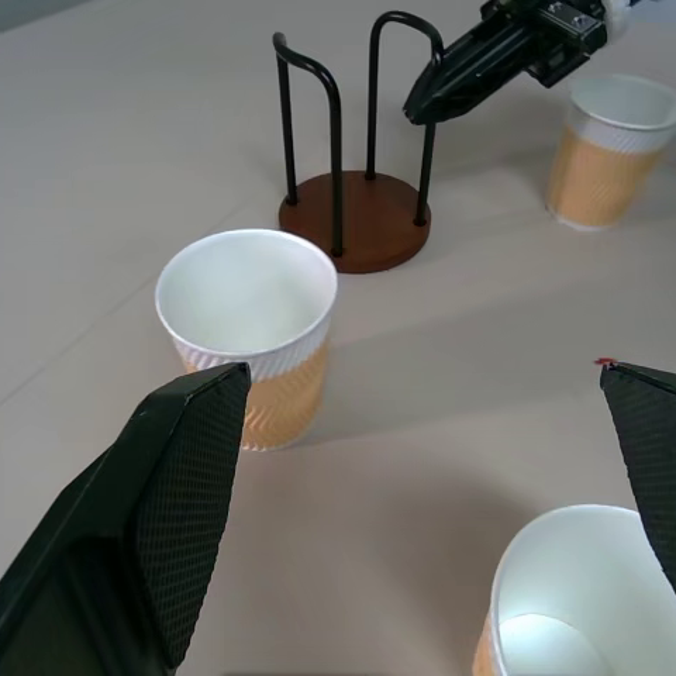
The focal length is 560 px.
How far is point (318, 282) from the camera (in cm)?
24.8
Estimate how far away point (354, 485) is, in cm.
26.5
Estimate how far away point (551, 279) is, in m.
0.359
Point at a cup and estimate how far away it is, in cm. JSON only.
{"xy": [247, 296], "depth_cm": 26.5}
